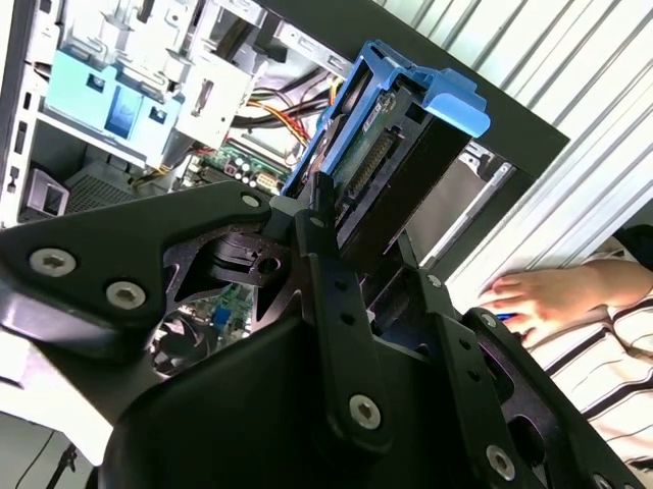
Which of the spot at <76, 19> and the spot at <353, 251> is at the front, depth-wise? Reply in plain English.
Of the spot at <76, 19> and the spot at <353, 251>, nearest the camera position is the spot at <353, 251>.

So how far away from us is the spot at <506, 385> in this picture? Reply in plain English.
Along the camera's viewing axis, the spot at <506, 385> is 10.6 centimetres out.

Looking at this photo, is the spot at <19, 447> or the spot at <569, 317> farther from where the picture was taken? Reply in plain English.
In this photo, of the spot at <19, 447> and the spot at <569, 317>, the more distant one is the spot at <19, 447>.

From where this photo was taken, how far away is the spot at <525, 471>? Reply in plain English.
The estimated depth of the spot at <525, 471> from the camera is 7.0 centimetres.

